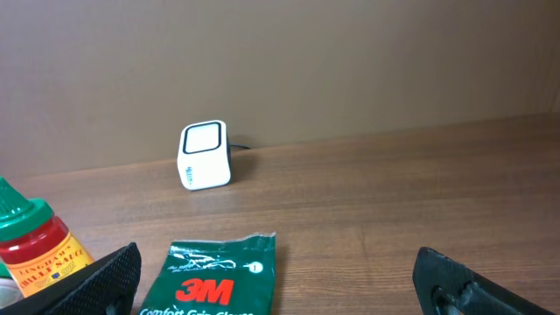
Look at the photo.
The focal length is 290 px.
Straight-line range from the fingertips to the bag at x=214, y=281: 24.0 centimetres.
